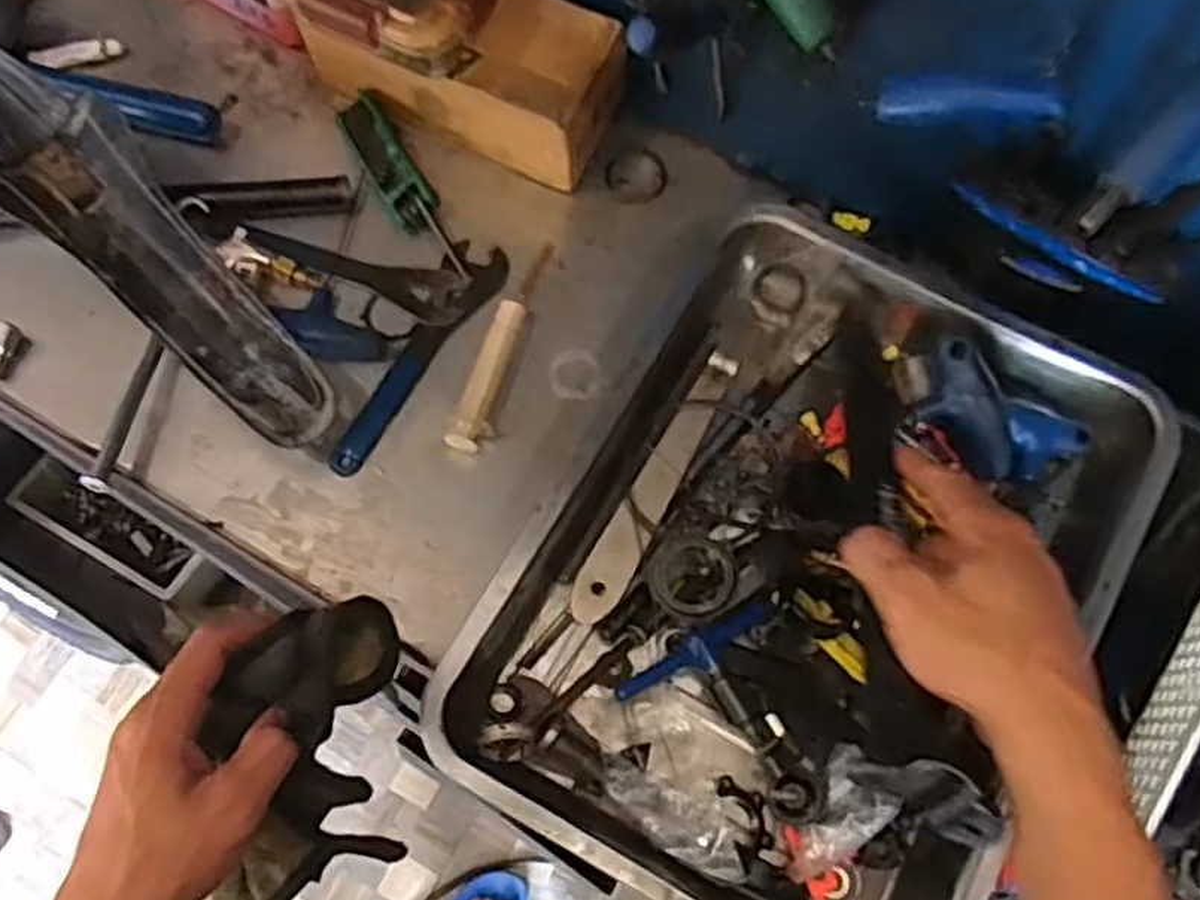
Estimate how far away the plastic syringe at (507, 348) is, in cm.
64.5
